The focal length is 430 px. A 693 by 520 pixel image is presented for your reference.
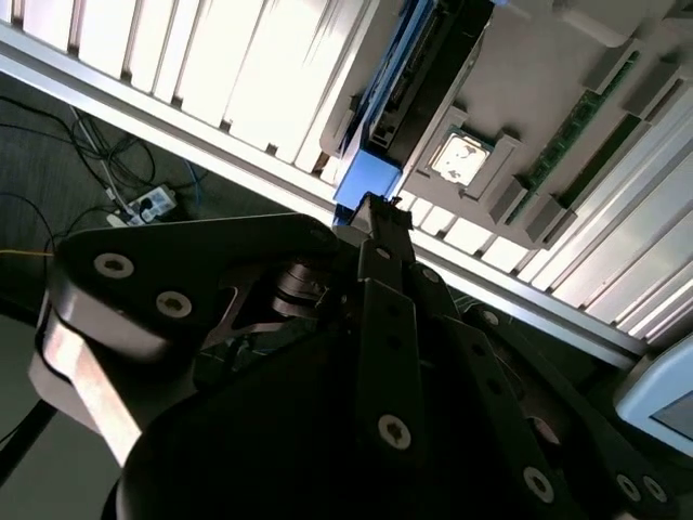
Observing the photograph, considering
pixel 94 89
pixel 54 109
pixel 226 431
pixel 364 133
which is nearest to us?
pixel 226 431

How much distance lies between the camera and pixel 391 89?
6.68 inches

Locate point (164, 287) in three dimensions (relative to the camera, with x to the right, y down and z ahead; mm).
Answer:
(-32, 5, 76)

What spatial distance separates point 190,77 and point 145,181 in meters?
1.057

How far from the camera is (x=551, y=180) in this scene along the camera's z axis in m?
0.331

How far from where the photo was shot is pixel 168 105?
32.7cm

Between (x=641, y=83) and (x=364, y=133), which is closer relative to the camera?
(x=364, y=133)

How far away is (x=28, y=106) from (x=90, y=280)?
1.426 metres

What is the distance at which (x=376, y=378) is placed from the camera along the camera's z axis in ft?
0.240

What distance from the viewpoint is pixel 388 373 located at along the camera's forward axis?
7.6 centimetres

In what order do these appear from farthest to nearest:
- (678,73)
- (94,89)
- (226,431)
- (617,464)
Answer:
(94,89)
(678,73)
(617,464)
(226,431)

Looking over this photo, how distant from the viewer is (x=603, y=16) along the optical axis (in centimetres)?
15.6

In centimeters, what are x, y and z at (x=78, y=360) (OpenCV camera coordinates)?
(-4.6, 1.8, 7.4)

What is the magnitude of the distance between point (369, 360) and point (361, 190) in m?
0.118

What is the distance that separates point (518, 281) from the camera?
39.1 cm

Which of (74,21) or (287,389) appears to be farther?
(74,21)

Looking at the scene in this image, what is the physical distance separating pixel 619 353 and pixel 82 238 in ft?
1.608

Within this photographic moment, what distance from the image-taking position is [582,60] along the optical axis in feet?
0.939

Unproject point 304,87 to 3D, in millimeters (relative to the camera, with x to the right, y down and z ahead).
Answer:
(-29, -126, 314)

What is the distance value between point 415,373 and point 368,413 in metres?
0.016

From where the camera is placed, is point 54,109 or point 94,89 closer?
point 94,89

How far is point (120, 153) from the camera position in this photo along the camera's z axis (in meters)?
1.215

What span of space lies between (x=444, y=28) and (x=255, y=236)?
11.0 centimetres
